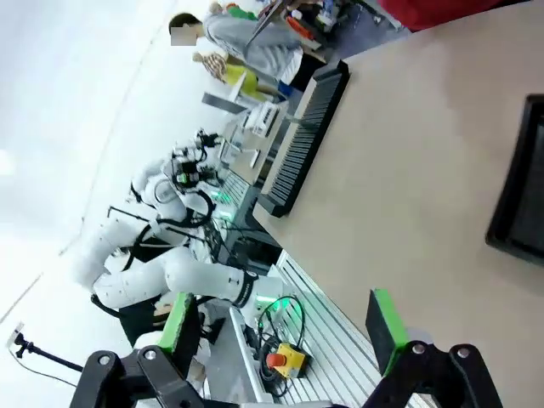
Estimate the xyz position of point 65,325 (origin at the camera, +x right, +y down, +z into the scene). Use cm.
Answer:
(-229.5, 127.8, 266.7)

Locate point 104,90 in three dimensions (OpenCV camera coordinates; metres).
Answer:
(-2.661, -1.894, 4.050)

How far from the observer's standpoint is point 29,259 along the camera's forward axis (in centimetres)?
324.8

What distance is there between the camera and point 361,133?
64.9 centimetres

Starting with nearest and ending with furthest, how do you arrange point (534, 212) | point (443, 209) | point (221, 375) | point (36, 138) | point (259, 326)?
point (534, 212), point (443, 209), point (259, 326), point (221, 375), point (36, 138)

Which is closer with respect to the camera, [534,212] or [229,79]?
[534,212]

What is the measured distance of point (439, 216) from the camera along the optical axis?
1.253ft

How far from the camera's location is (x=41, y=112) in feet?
12.442

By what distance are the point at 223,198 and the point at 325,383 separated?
2.195 meters

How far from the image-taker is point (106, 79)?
157.53 inches

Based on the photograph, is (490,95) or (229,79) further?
(229,79)

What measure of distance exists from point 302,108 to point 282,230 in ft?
1.633

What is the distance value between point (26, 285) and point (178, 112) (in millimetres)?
3384

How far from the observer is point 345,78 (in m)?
0.799

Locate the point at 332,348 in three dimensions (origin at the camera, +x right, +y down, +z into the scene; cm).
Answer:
(14.7, 34.1, 69.1)

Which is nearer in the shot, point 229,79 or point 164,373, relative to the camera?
point 164,373

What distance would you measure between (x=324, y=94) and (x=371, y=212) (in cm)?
49.4

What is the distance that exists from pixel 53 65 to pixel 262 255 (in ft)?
14.872

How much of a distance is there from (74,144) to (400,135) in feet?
16.783

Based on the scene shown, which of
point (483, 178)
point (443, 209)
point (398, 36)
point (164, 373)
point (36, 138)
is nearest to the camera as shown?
point (164, 373)

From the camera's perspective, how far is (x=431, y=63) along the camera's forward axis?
1.593 feet

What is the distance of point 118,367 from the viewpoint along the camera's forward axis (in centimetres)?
8.7

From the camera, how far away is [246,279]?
99.2 cm
